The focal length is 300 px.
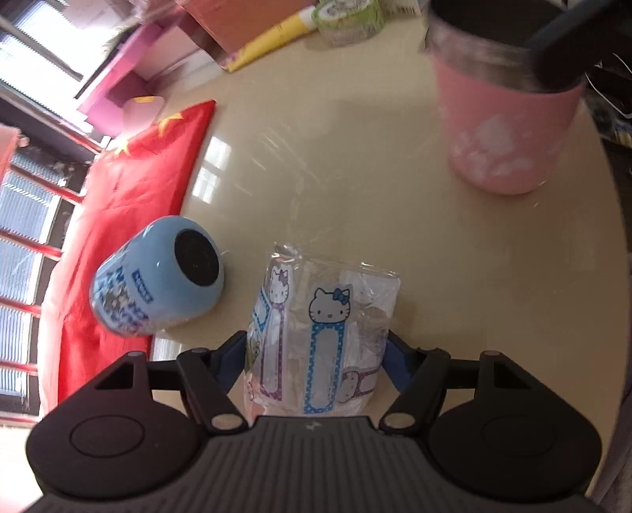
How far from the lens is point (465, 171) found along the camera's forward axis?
0.145m

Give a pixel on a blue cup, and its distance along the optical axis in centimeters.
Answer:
[157, 276], 15.6 centimeters

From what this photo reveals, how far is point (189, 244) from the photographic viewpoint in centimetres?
17.6

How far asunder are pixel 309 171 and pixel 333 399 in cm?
15.3

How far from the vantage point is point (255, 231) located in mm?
208

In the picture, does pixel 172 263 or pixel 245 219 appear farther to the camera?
pixel 245 219

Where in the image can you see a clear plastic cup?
(316,339)

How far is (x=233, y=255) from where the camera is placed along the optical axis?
211 mm

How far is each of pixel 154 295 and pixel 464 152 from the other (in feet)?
0.642

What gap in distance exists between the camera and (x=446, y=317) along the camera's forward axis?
0.136 m

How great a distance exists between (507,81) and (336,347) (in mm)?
120

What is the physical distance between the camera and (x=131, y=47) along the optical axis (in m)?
0.325

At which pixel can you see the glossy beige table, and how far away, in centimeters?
[336, 166], 19.4 centimeters

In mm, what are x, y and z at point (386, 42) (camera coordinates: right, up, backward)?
(64, 209, -214)

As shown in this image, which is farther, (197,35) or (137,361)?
(197,35)

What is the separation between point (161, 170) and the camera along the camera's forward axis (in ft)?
0.983

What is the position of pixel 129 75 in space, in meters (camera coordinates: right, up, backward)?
(-0.383, 0.376, -0.403)

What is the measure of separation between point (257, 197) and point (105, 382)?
176 mm

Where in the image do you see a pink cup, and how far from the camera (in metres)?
(502, 115), 0.090 metres

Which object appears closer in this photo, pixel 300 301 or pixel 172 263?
pixel 300 301

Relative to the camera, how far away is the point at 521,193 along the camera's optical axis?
0.435ft

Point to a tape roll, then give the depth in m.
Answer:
(348, 15), 0.220 m
